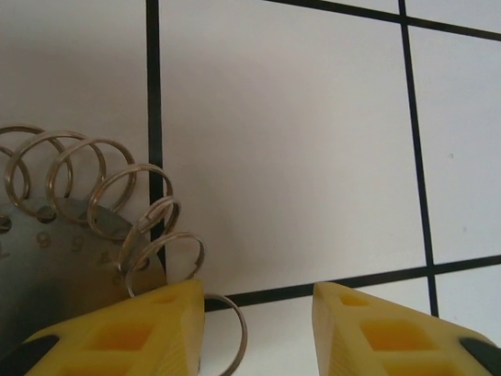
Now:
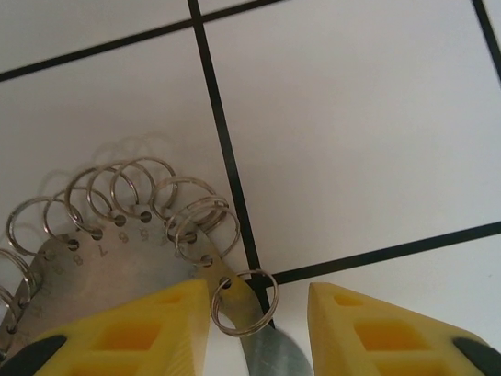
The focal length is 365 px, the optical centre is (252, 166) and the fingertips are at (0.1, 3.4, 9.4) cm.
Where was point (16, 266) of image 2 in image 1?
out of view
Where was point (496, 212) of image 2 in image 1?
[389, 262]
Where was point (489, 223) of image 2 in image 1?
[383, 272]
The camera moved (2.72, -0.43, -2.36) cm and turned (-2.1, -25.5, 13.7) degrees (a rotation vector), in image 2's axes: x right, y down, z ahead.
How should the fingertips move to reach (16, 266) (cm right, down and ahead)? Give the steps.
In image 1: out of view, so can't triangulate
Estimated depth ≈ 13.6 cm
Right of the camera = (x − centre x) × depth ÷ focal length = (16 − 252) × 13.6 ÷ 365 = -8.8 cm
Down from the camera = (y − centre y) × depth ÷ focal length = (266 − 166) × 13.6 ÷ 365 = 3.7 cm
From the fingertips = (right, down, depth) − fingertips = (-8.8, 3.7, 13.6) − (0.1, 3.4, 9.4) = (-8.9, 0.3, 4.2) cm
If I closed now, would that point be between the fingertips? no
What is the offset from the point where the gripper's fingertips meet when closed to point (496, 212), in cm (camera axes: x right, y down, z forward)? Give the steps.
In image 1: (389, 262)
Lens distortion: small
Corrected for the turn = (389, 262) rotated by (2.1, 25.5, -13.7) degrees = (655, 208)
Parallax in x = 655 − 496 = 159 px
Pixels from centre = 655 − 252 = 403 px
Depth = (focal length × move right − pixels from centre × move ahead) ÷ parallax = (365 × 2.72 − 403 × (-2.36)) ÷ 159 = (992.8 − (-951.08)) ÷ 159 = 1943.88 ÷ 159 = 12.2 cm
Right of the camera ≈ 8.3 cm
Down from the camera ≈ 1.6 cm
From the fingertips = (right, down, depth) − fingertips = (8.3, 1.6, 12.2) − (0.1, 3.4, 9.4) = (8.2, -1.8, 2.8) cm
If I closed now, would that point be between the fingertips? no
